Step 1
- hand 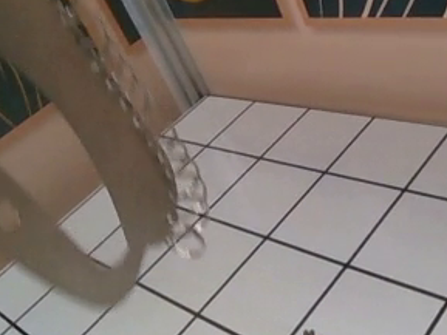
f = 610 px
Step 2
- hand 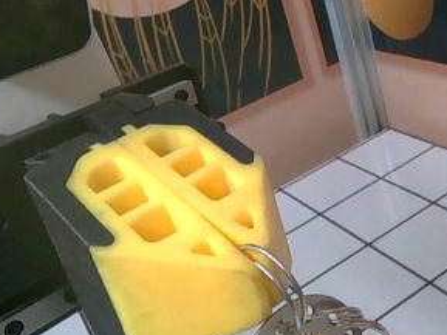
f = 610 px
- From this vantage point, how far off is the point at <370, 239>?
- That's 0.683 m.
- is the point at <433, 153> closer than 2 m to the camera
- yes
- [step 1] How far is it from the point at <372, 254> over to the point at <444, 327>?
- approx 0.104 m
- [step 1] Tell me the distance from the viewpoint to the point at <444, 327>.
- Estimated at 0.433 m.
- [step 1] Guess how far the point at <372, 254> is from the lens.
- The camera is 0.522 m from the point at <372, 254>.
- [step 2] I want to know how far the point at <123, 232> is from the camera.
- 0.145 m or so.
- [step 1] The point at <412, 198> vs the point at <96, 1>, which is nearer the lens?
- The point at <412, 198> is the nearer one.
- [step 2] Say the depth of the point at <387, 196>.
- Depth: 0.747 m.
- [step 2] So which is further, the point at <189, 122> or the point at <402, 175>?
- The point at <402, 175> is the farther one.
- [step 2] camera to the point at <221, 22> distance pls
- I'd say 0.818 m.
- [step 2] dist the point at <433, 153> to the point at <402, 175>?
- Around 0.061 m, point to point.
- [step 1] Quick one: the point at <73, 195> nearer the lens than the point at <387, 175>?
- no
